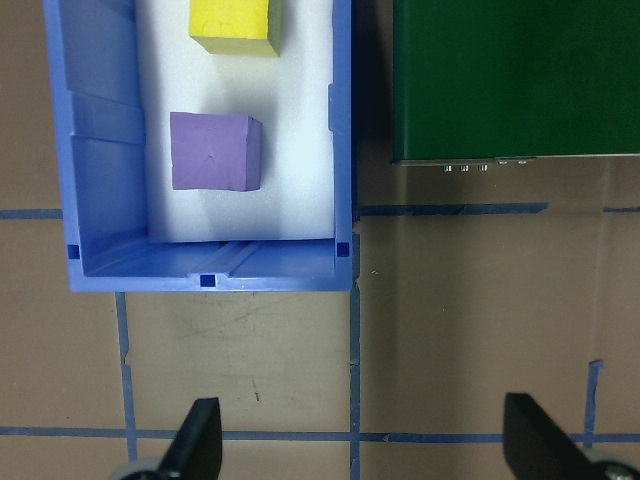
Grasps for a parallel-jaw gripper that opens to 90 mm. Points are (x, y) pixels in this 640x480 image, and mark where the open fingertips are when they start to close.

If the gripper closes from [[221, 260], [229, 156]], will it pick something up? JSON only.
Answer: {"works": false, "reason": "finger_hits_object"}

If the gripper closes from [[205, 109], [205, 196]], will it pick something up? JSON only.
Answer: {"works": true}

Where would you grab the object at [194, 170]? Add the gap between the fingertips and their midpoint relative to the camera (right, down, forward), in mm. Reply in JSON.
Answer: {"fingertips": [[211, 103], [221, 202]], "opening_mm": 81, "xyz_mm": [-89, -71, 380]}

